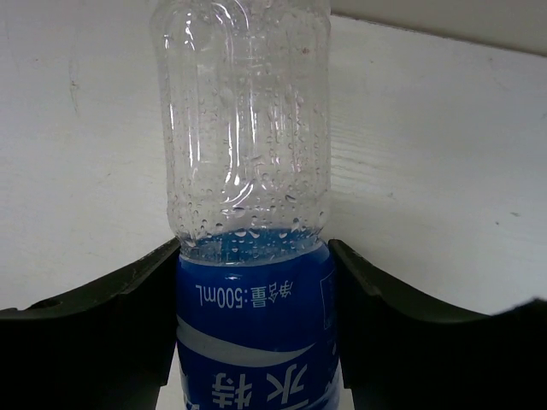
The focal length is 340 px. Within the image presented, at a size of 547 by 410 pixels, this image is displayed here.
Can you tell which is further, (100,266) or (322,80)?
(100,266)

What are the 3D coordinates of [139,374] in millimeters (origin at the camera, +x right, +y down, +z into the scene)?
(-36, 45, 90)

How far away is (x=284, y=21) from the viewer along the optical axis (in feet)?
0.485

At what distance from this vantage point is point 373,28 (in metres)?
0.170

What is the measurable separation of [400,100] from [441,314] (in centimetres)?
13.5

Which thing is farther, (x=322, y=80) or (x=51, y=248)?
(x=51, y=248)

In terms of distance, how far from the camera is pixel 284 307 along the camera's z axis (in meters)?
0.099

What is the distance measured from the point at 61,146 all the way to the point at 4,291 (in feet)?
0.310

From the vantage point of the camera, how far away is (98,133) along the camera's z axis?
0.187 m

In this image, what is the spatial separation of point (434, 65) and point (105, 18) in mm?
179

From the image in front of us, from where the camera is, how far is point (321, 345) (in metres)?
0.106

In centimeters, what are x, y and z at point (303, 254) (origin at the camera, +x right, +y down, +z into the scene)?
(0.9, 1.4, 10.5)

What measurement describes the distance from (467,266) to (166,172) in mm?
168

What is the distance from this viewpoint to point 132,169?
0.613 ft

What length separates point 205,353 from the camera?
10.0 cm

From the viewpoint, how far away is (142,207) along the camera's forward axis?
0.188 m

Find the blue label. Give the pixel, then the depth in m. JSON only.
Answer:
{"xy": [248, 325], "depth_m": 0.097}

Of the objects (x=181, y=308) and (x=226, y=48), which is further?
(x=226, y=48)
